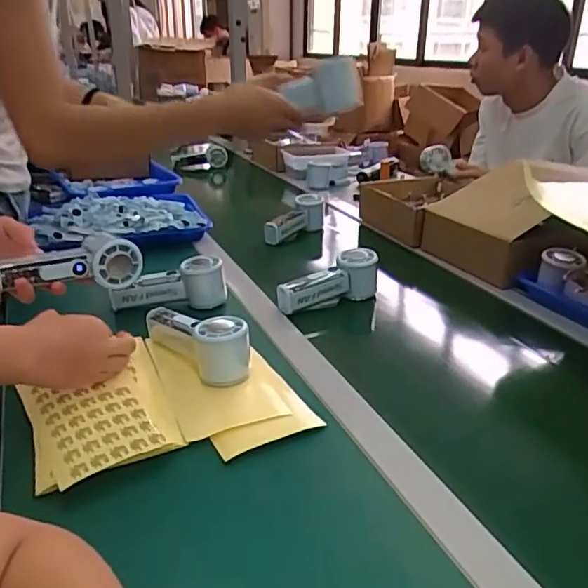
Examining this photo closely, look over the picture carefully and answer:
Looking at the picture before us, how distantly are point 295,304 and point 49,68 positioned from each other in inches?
18.07

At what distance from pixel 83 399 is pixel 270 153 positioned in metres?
1.077

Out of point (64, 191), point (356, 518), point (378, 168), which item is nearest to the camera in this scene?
point (356, 518)

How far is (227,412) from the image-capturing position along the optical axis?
21.40 inches

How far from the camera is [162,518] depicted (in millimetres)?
468

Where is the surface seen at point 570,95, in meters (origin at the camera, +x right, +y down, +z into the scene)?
(0.615, -0.443, 1.242)

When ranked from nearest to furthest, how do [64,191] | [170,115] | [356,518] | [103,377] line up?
[356,518]
[103,377]
[170,115]
[64,191]

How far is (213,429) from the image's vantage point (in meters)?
0.521

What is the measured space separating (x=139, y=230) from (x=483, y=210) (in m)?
0.567

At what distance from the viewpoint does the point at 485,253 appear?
0.819 meters

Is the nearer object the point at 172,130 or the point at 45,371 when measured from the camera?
the point at 45,371

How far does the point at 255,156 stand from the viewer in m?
1.553

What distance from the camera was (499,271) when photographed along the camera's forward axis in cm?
80.8

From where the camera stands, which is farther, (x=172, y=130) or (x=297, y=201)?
(x=297, y=201)

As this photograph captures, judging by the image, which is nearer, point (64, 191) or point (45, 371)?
point (45, 371)

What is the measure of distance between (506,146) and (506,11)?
38.4cm

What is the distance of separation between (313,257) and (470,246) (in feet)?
0.969

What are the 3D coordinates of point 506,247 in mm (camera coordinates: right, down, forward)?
(299, -65, 783)

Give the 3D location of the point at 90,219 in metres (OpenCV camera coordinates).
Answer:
(-0.352, -0.129, 0.965)

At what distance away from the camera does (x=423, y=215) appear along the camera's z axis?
91.9 centimetres

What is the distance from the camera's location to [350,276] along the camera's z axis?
2.538 feet

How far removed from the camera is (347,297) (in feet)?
2.582

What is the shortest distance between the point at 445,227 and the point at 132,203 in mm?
577
